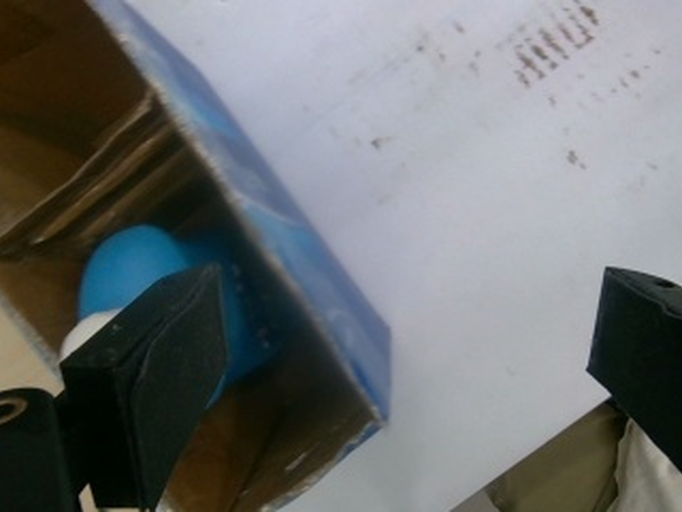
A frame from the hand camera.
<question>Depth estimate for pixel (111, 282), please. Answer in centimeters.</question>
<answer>18.7 centimeters.</answer>
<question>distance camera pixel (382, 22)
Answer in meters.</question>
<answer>It's roughly 0.336 meters from the lens.</answer>
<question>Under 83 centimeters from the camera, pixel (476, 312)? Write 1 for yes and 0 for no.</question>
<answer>1</answer>
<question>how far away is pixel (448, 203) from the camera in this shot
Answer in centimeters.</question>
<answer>Somewhere near 33.9 centimeters.</answer>
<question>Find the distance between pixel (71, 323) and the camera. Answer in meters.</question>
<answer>The camera is 0.209 meters from pixel (71, 323).</answer>
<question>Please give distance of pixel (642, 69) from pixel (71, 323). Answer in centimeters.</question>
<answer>Looks like 39.6 centimeters.</answer>
